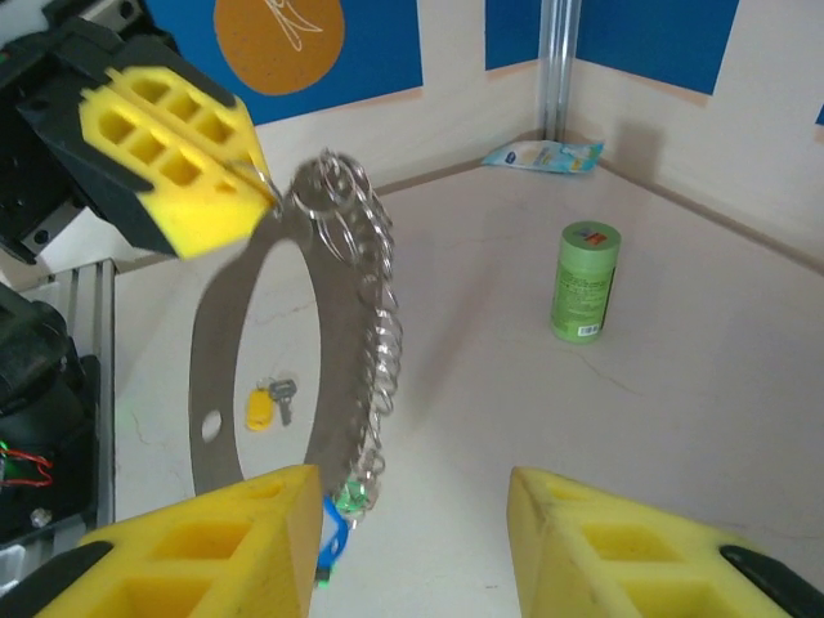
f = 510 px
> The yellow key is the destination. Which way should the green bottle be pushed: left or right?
left
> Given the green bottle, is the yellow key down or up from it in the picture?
down
